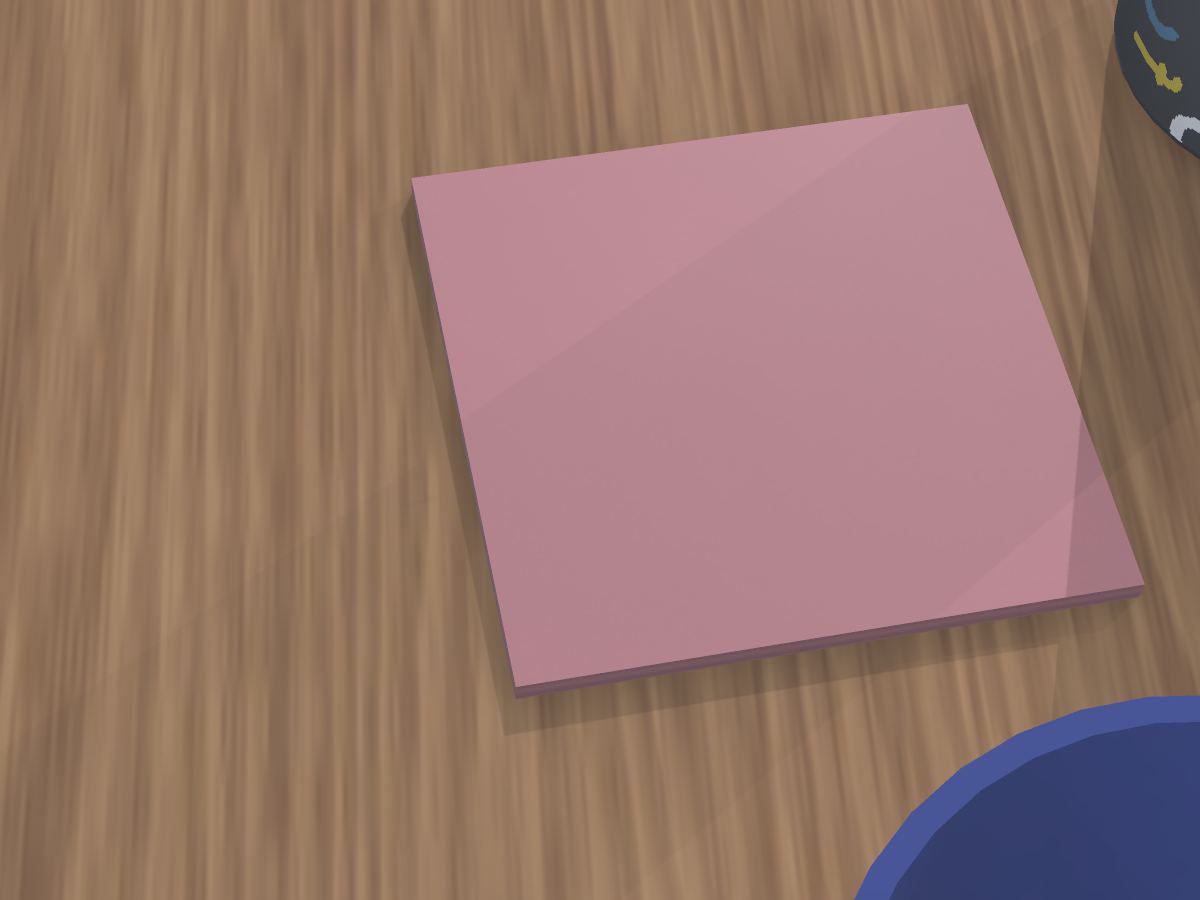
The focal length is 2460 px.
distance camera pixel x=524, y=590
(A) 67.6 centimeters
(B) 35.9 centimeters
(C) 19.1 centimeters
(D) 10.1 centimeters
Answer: B
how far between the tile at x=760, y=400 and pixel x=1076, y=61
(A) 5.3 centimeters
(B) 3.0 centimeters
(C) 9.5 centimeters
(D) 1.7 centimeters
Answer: C
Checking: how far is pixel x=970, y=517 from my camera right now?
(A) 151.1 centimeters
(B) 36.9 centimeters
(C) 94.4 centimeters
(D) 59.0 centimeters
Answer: B
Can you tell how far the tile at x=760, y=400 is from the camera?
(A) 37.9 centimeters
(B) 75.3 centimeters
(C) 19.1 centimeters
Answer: A
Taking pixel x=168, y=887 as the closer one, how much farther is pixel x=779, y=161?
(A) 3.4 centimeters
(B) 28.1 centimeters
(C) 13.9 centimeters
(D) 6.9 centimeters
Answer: D
